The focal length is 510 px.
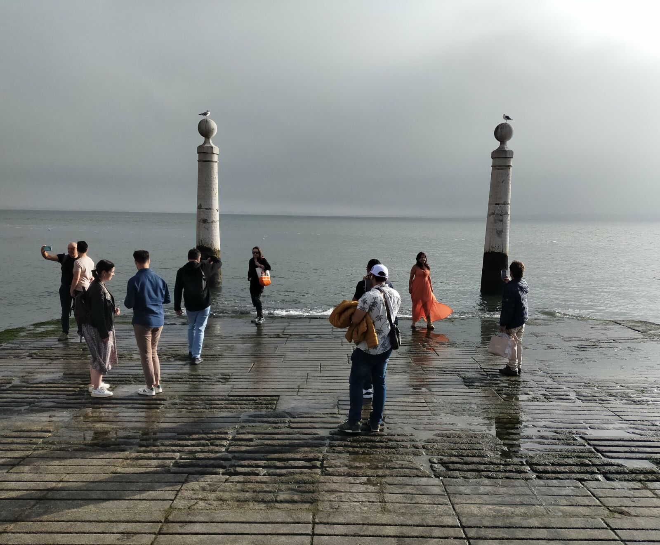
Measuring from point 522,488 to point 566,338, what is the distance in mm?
7831

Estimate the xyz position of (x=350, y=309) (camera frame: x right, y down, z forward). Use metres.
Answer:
(0.23, 0.41, 5.69)

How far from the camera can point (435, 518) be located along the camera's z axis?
4.13 meters

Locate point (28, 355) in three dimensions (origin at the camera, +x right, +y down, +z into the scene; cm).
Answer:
(-544, 149, 926)

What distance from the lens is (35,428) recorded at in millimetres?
5871

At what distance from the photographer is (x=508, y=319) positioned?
806cm

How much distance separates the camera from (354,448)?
17.8 ft

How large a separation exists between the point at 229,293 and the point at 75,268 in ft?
53.2

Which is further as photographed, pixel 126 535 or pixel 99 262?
pixel 99 262

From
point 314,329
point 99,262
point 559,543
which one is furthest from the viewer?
point 314,329

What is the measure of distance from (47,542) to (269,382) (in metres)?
4.29

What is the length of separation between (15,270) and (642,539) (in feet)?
132

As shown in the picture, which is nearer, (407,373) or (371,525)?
(371,525)

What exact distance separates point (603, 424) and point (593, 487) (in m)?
1.84

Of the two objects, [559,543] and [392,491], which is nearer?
[559,543]

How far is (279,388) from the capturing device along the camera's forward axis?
7586 millimetres

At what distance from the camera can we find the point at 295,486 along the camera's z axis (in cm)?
460

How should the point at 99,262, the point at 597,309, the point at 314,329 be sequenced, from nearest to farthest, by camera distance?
the point at 99,262, the point at 314,329, the point at 597,309

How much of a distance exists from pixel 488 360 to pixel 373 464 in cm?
509

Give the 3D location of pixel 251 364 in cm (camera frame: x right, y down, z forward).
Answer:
(-137, 160, 898)

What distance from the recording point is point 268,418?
6277 millimetres

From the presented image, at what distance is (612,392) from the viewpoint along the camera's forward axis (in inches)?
301

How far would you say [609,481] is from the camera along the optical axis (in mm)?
4797
